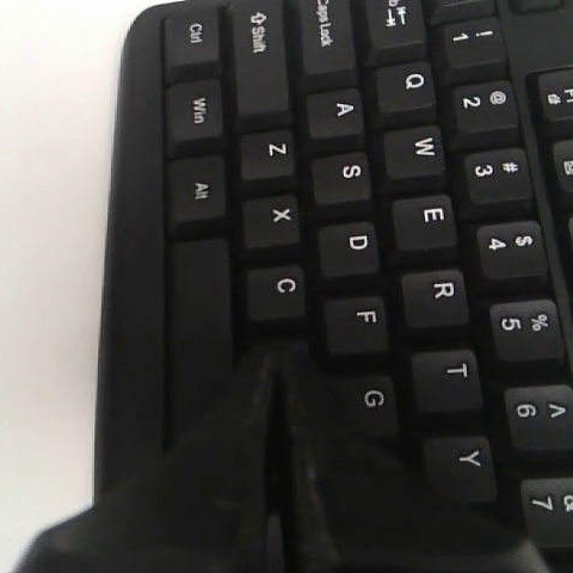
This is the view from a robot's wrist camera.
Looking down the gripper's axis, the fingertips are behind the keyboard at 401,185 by 5 cm.
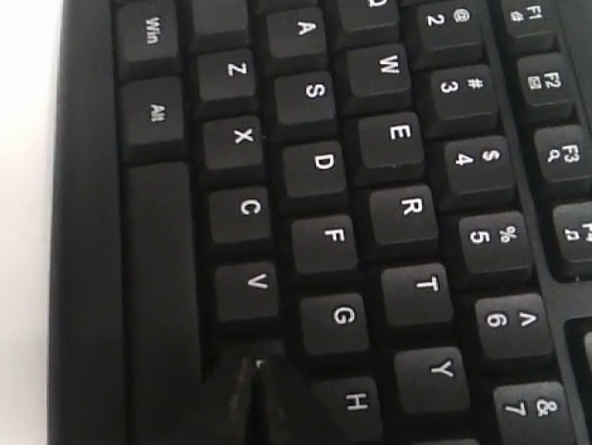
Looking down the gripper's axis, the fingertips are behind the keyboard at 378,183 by 5 cm.
